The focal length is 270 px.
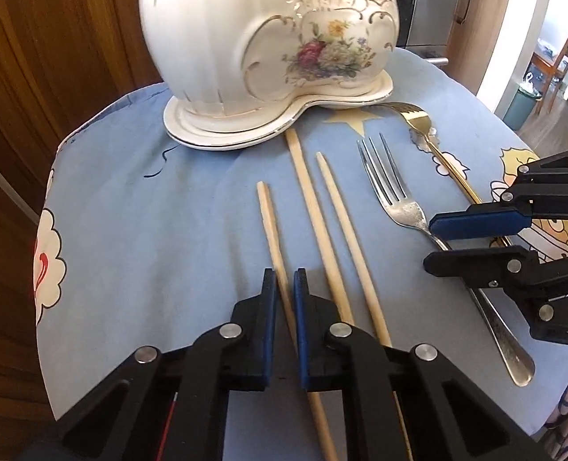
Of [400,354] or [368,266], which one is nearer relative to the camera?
[400,354]

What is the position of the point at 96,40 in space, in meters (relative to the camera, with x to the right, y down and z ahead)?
(-0.239, -0.235, 0.220)

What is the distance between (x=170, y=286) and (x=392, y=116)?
204mm

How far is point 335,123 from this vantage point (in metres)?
0.190

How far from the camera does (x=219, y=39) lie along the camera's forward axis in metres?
0.097

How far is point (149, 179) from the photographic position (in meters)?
0.155

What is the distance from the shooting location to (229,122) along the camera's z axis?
0.152 m

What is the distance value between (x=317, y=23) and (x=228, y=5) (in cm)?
5.6

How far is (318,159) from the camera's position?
168 mm

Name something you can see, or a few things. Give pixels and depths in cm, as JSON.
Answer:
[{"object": "blue cartoon-print cloth", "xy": [152, 206], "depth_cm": 14.6}]

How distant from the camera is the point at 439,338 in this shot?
0.111 metres

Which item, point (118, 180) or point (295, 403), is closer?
point (295, 403)

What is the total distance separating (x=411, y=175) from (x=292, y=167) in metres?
0.080

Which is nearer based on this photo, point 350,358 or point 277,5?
point 350,358

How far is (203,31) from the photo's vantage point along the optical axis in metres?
0.092

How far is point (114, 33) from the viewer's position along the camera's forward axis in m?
0.228

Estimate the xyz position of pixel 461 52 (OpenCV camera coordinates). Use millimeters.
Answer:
(578, -560, 596)

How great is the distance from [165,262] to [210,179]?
0.057 meters
